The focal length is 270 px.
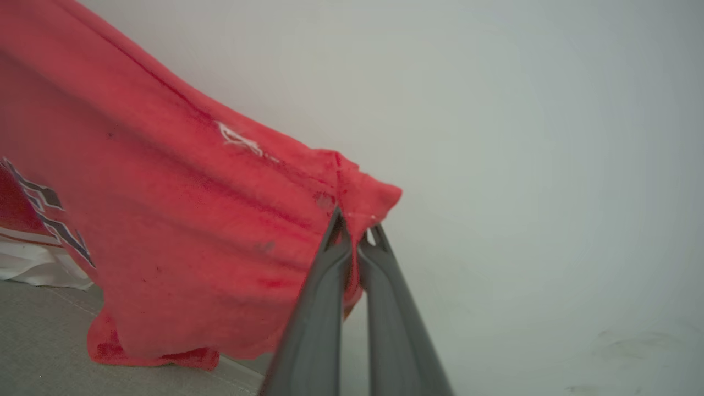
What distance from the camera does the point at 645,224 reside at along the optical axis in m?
0.230

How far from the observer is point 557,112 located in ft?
0.674

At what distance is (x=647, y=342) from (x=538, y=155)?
0.283m

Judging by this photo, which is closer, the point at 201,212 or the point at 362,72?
the point at 201,212

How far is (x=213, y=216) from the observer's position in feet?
0.604

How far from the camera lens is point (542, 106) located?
0.206 metres

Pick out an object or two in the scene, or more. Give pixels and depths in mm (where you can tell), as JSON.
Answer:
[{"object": "garment", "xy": [181, 231]}, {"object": "pale wall", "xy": [550, 164], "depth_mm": 224}]

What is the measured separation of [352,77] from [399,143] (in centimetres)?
6.9

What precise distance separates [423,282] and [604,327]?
20.9cm

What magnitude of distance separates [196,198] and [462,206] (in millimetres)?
225

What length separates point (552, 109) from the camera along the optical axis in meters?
0.206

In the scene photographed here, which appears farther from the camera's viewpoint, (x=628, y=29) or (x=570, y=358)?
(x=570, y=358)

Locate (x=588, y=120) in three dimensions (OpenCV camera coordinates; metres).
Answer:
(0.185, -0.059, 0.204)

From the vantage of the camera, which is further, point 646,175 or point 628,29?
point 646,175

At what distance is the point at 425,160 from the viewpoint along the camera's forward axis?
0.243 m

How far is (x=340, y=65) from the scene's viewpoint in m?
0.221

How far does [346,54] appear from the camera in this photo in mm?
216

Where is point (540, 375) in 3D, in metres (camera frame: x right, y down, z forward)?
(0.252, 0.239, 0.345)
